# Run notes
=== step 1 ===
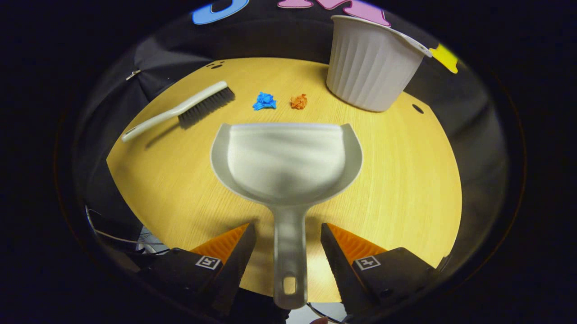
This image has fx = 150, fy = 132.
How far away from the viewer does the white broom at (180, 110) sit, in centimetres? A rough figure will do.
approximately 20 cm

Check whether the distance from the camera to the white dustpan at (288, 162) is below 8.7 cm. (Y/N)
N

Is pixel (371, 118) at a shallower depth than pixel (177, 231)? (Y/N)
N

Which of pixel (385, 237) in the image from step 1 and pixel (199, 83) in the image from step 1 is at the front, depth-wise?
pixel (385, 237) in the image from step 1

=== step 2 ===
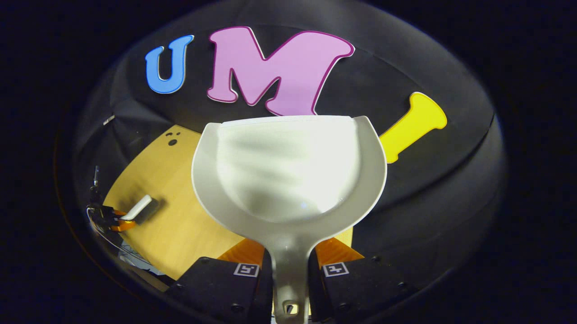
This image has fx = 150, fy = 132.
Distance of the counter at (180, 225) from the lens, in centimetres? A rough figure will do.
approximately 33 cm

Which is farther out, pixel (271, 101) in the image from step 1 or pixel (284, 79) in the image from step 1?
pixel (284, 79) in the image from step 1

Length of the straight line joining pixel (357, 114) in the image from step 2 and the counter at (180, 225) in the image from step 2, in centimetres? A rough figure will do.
approximately 64 cm

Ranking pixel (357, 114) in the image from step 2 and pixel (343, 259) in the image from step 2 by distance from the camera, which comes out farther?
pixel (357, 114) in the image from step 2

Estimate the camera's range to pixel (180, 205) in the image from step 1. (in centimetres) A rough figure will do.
approximately 17 cm

